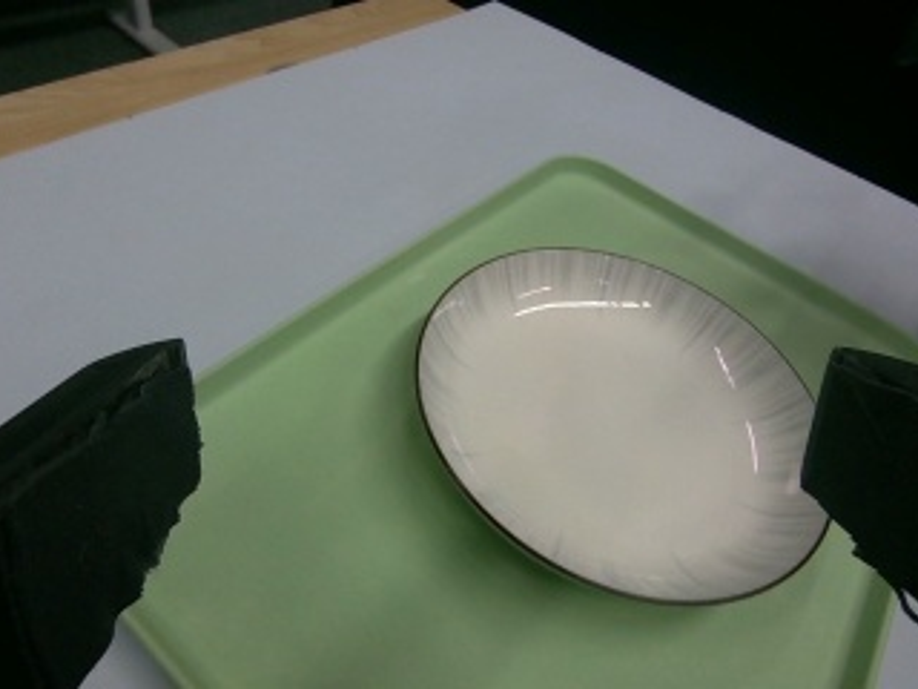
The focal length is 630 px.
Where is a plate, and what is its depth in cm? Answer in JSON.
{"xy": [615, 417], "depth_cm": 29.0}
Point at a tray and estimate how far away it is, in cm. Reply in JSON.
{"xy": [322, 475], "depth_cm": 25.0}
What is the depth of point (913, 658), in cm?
24.3
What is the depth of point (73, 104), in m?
0.424
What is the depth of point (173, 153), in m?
0.376
